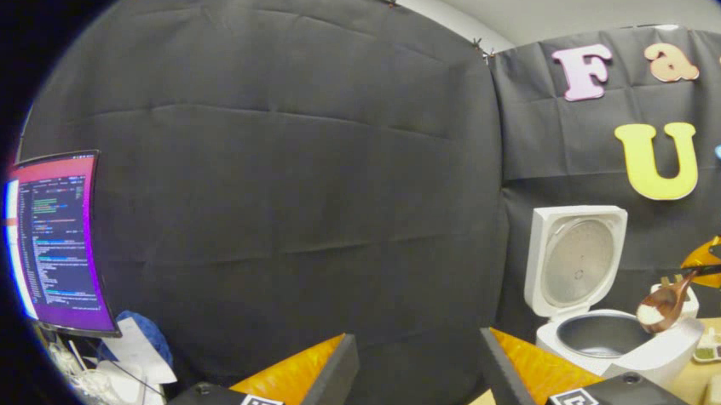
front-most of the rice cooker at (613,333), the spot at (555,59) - the rice cooker at (613,333)
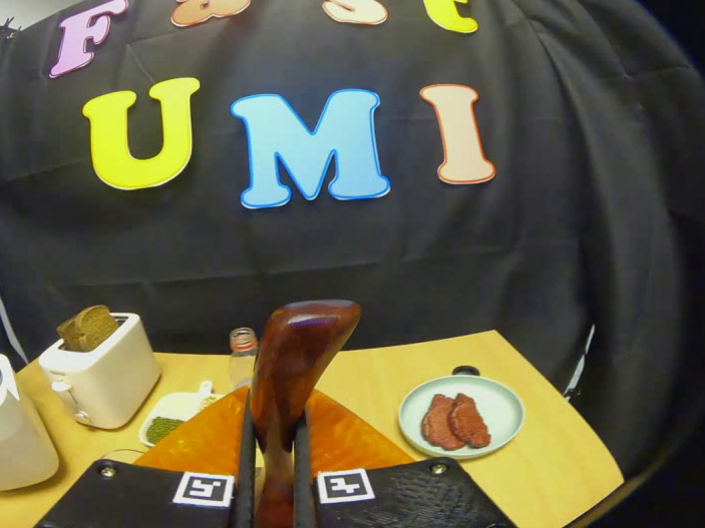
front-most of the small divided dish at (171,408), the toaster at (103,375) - the toaster
